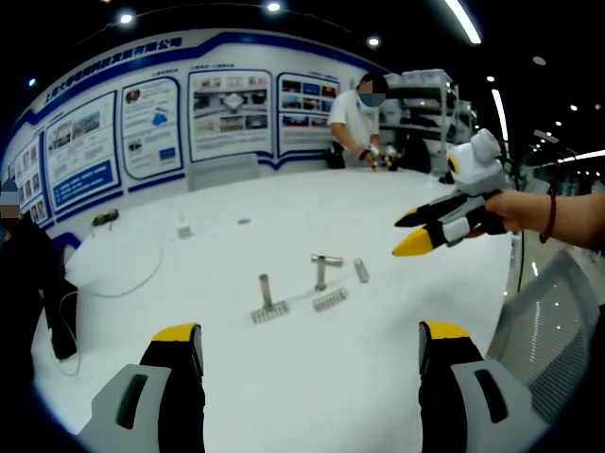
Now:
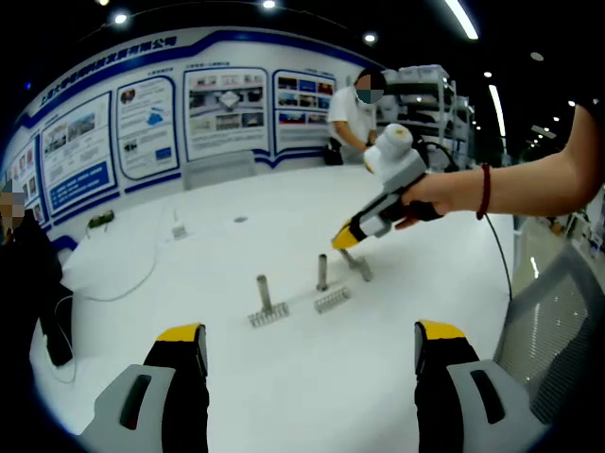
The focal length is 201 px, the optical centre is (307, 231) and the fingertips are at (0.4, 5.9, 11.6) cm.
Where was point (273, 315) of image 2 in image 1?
[273, 312]
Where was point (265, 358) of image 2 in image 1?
[265, 352]
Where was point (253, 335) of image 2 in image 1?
[254, 331]
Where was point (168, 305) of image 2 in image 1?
[173, 302]
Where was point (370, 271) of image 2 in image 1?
[366, 272]
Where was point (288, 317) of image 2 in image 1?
[288, 315]
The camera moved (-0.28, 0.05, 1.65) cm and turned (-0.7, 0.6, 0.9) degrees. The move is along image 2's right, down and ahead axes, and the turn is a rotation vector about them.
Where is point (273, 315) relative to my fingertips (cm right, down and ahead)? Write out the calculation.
Match in image 1: (273, 312)
Lens distortion: small
With the camera's turn undone = (273, 312) rotated by (0.7, -0.6, -0.9) degrees = (272, 310)
Disparity in y = 310 - 315 = -5 px, too small to triangulate
Depth ≈ 24.3 cm
Right of the camera ≈ -4.4 cm
Down from the camera ≈ 10.9 cm
Offset = (right, down, depth) - fingertips = (-4.4, 10.9, 24.3) - (0.4, 5.9, 11.6) = (-4.8, 5.0, 12.7) cm
Between the fingers? no
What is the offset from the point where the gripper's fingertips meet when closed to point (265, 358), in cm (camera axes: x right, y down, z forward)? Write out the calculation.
Match in image 1: (265, 352)
Lens distortion: too large to triangulate
Depth ≈ 18.6 cm
Right of the camera ≈ -4.6 cm
Down from the camera ≈ 14.0 cm
Offset = (right, down, depth) - fingertips = (-4.6, 14.0, 18.6) - (0.4, 5.9, 11.6) = (-5.0, 8.1, 7.0) cm
Between the fingers? no
